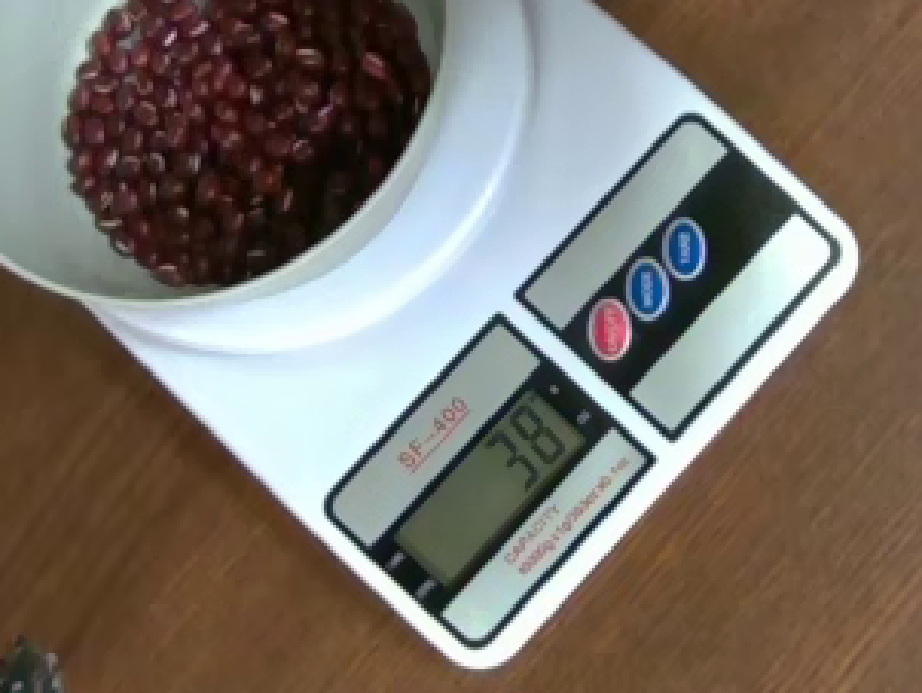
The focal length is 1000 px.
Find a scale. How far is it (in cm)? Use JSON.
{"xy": [468, 398], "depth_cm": 25.5}
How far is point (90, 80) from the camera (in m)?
0.247
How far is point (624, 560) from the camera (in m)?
0.267
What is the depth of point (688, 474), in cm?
26.9
